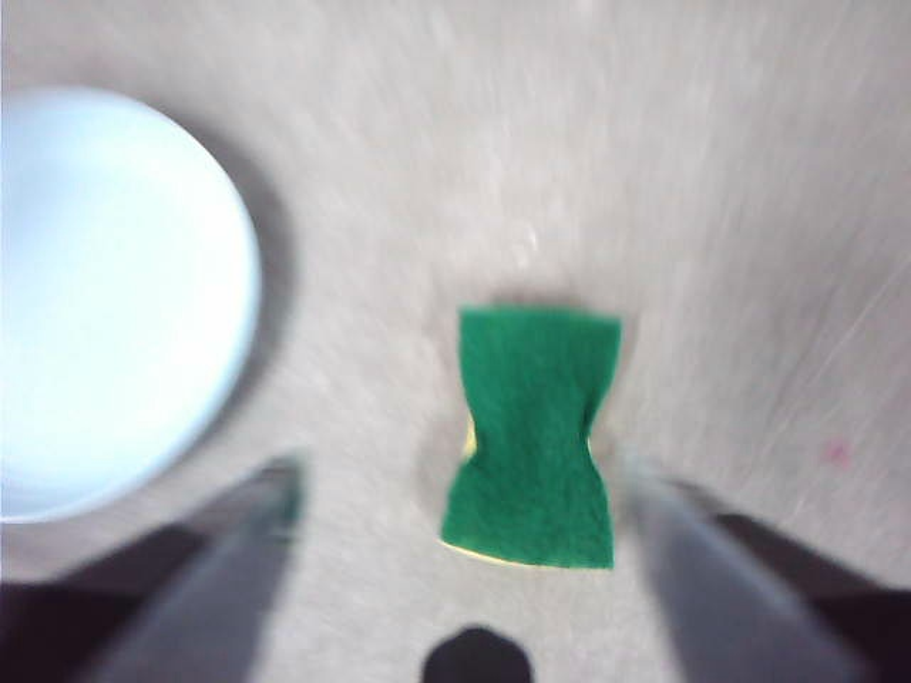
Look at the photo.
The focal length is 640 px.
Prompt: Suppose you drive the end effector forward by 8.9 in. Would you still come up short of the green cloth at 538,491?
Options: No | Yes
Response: No

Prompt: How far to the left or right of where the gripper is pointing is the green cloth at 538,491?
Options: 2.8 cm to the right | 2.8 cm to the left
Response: 2.8 cm to the right

